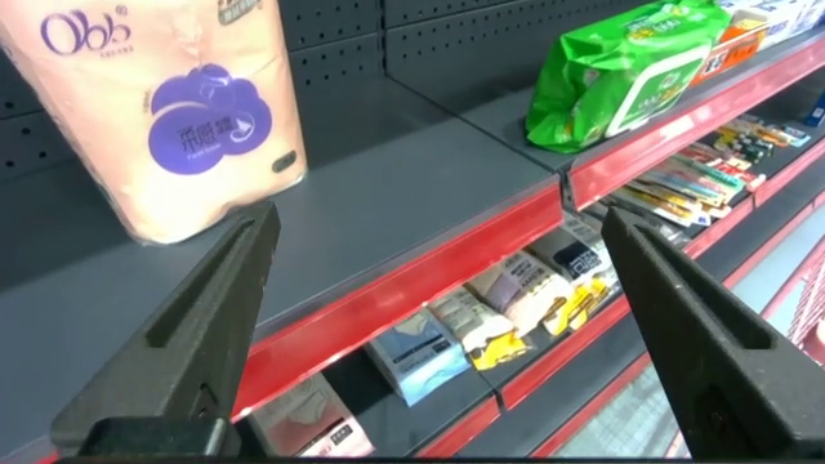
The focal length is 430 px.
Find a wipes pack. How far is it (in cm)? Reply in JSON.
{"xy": [632, 71], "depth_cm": 35.3}
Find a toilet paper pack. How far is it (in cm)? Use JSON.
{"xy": [181, 116], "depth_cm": 29.3}
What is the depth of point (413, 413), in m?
0.66
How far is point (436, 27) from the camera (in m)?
0.60
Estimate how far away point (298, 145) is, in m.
0.38
